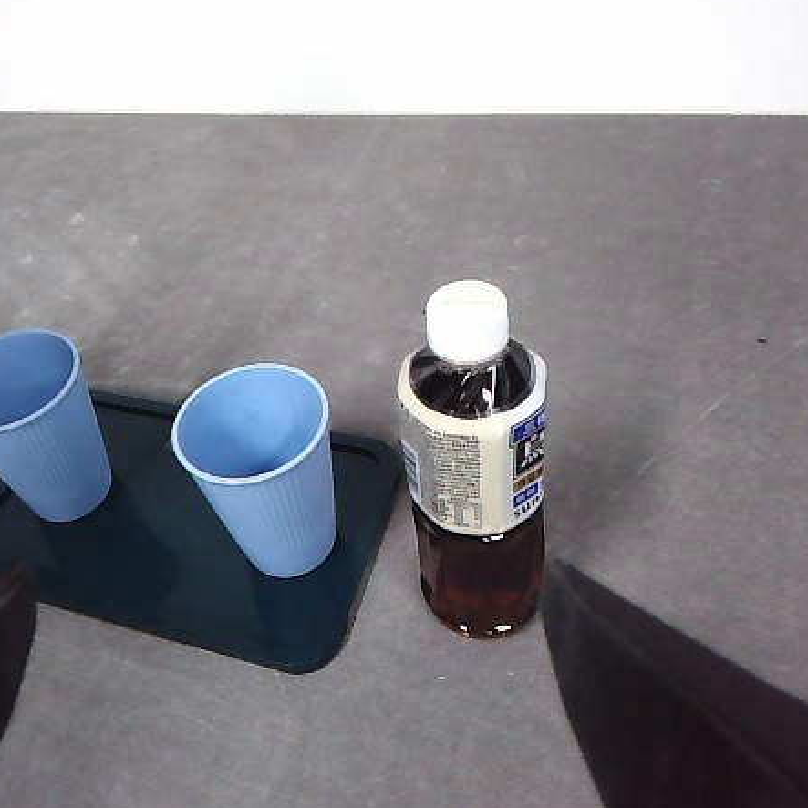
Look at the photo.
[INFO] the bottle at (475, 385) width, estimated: 5.8 centimeters
